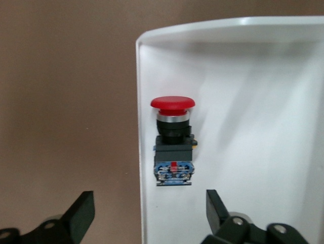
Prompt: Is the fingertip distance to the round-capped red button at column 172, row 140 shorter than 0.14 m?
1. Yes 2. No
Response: 1

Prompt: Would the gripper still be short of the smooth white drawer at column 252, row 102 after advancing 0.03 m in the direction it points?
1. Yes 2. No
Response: 1

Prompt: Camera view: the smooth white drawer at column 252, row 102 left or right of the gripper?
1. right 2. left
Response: 1

